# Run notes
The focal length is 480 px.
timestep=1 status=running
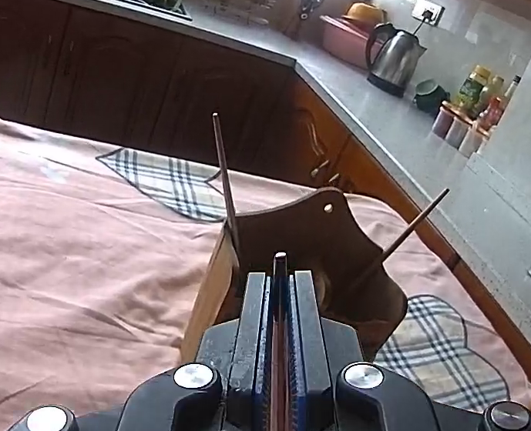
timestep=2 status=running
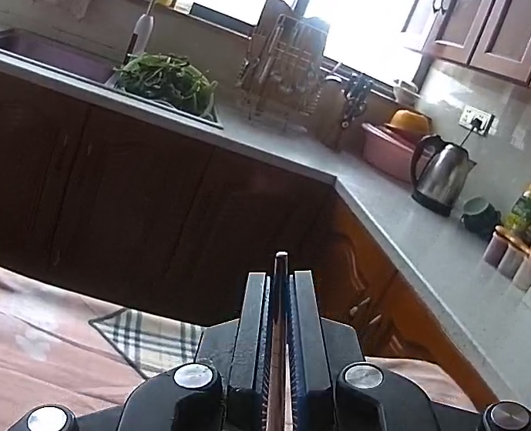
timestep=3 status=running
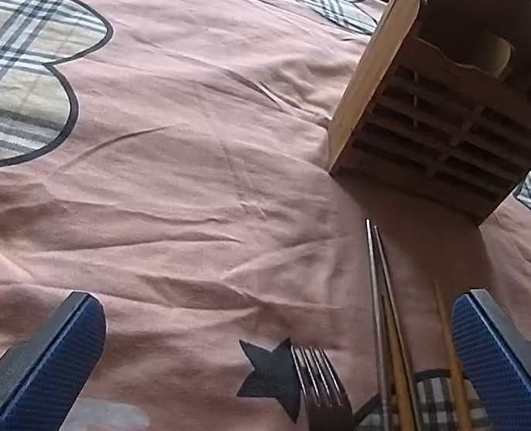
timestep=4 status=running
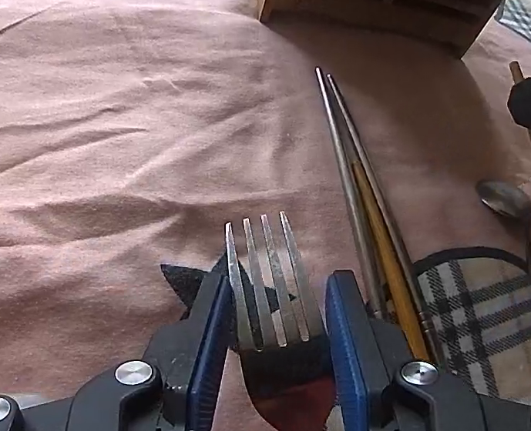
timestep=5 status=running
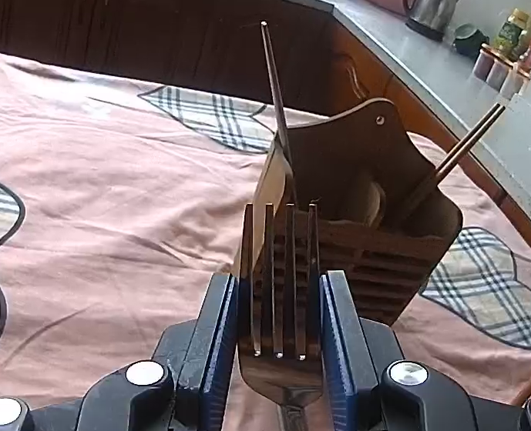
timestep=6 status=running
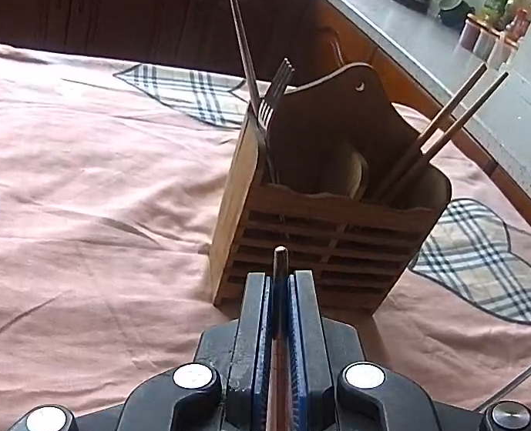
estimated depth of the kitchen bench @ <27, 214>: 359 mm
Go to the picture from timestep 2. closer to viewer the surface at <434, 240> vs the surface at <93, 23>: The surface at <434, 240>
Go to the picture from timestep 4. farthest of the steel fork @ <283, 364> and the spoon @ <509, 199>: The spoon
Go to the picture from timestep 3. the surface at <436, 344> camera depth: 266 mm
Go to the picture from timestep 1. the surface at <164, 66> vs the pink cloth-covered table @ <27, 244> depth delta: 929 mm
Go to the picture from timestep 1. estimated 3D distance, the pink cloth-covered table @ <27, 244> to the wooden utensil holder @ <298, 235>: 269 mm
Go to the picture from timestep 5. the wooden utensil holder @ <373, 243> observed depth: 340 mm
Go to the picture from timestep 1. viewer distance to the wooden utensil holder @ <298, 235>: 376 mm
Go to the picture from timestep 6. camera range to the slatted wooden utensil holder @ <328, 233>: 327 mm
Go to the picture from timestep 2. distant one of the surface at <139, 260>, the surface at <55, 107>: The surface at <139, 260>
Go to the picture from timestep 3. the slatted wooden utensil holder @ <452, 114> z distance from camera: 294 mm
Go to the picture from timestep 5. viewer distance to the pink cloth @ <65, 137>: 486 mm
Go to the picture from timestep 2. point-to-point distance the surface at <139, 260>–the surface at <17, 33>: 891 mm
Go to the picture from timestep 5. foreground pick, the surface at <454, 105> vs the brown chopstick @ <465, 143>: The brown chopstick @ <465, 143>
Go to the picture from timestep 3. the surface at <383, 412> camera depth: 224 mm
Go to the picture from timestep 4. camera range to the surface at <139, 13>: 220 mm
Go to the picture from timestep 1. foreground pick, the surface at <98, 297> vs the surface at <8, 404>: The surface at <8, 404>
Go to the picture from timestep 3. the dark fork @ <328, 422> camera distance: 213 mm
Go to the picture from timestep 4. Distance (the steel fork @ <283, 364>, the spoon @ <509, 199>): 168 mm
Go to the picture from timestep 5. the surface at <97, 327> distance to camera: 324 mm
